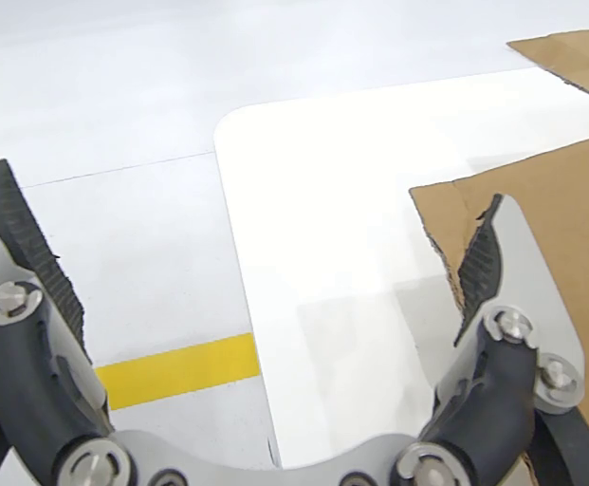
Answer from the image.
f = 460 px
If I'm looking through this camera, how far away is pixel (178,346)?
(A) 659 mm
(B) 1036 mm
B
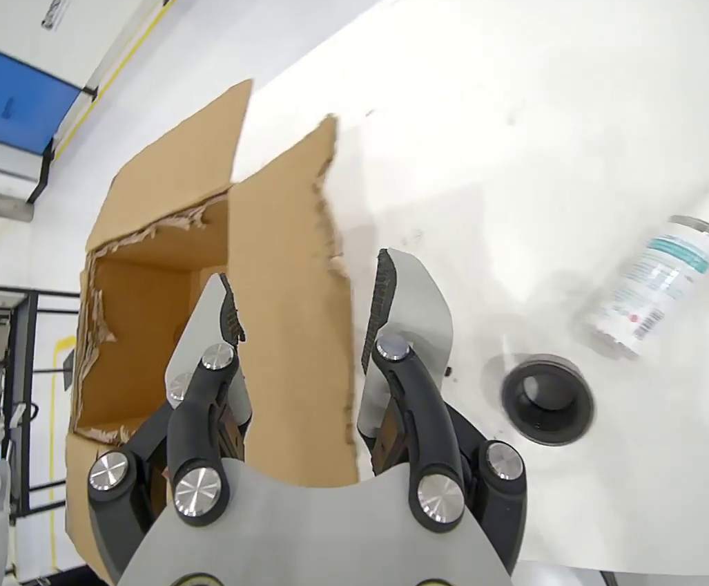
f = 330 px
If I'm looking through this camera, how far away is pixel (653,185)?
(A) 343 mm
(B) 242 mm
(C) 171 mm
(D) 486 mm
B
